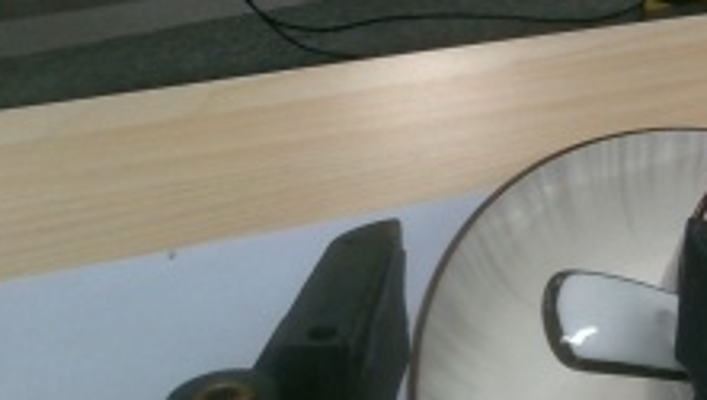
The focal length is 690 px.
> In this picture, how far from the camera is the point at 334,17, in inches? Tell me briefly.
From where the picture was taken, the point at 334,17 is about 56.2in away.
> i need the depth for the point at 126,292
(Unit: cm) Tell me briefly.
The depth of the point at 126,292 is 20.9cm.
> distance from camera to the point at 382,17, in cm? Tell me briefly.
The point at 382,17 sits 143.1cm from the camera.
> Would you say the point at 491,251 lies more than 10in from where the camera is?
No
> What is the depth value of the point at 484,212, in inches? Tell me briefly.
The estimated depth of the point at 484,212 from the camera is 7.4in.
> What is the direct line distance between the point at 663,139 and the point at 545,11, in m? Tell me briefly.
Straight-line distance, the point at 663,139 to the point at 545,11: 1.350m.
